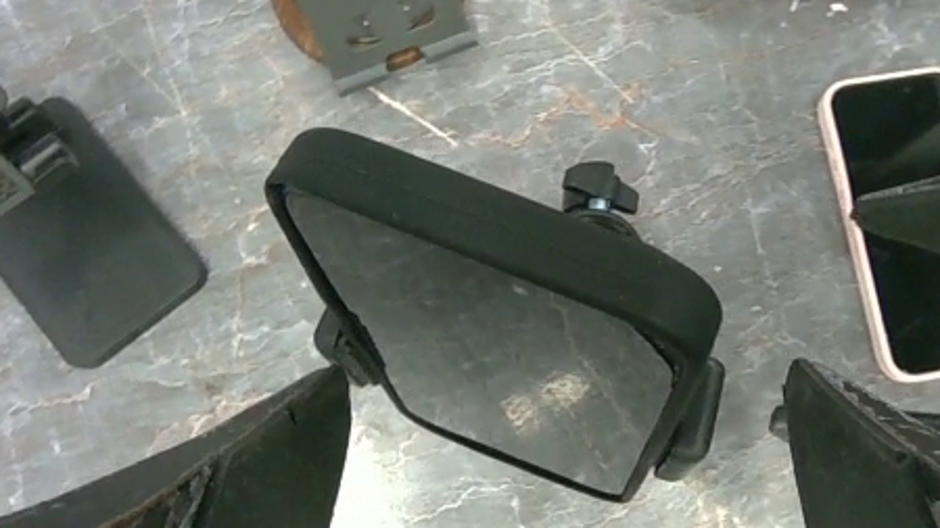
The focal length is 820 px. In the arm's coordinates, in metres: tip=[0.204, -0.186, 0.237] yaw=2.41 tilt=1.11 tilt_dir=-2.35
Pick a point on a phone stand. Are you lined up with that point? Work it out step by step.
Phone stand: at (17, 180)
Where the gripper would land, going straight down: (566, 389)
Error right in the picture ~ -0.186 m
Error up in the picture ~ 0.089 m
Picture right, in the arm's axes = (cos(yaw), sin(yaw)) = (cos(2.41), sin(2.41)) = (-0.744, 0.668)
Picture up, in the arm's axes = (-sin(yaw), cos(yaw)) = (-0.668, -0.744)
Move = error right * picture right + error up * picture up = -0.186 * (-0.744, 0.668) + 0.089 * (-0.668, -0.744) = (0.079, -0.190) m
Goal = tip + move = (0.204, -0.186) + (0.079, -0.190) = (0.283, -0.376) m
Distance to move = sqrt(0.079**2 + (-0.190)**2) = 0.206 m
Lined up (within 0.02 m)? 0.206 >= 0.02, so no
